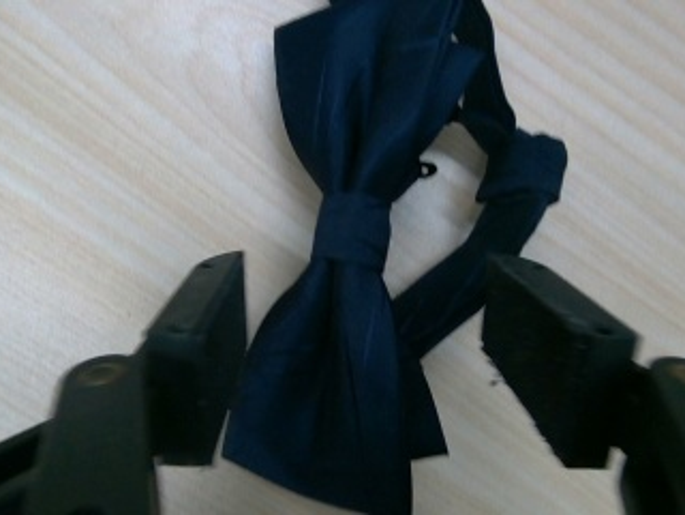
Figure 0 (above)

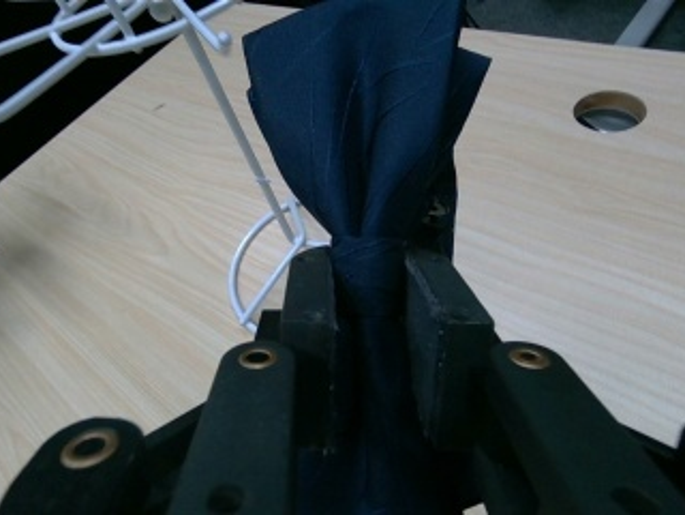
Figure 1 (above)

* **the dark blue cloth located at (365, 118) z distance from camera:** 0.10 metres
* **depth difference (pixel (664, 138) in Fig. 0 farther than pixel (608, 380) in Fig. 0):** 0.08 metres
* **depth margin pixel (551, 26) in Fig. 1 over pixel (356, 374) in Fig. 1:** 1.36 metres
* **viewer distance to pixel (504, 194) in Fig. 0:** 0.11 metres
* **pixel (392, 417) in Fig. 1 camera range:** 0.09 metres
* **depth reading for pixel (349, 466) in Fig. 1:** 0.09 metres
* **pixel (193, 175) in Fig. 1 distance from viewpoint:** 0.44 metres
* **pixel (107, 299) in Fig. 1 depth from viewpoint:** 0.38 metres
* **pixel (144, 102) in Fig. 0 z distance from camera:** 0.12 metres
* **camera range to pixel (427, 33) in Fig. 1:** 0.09 metres
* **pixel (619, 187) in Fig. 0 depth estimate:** 0.15 metres
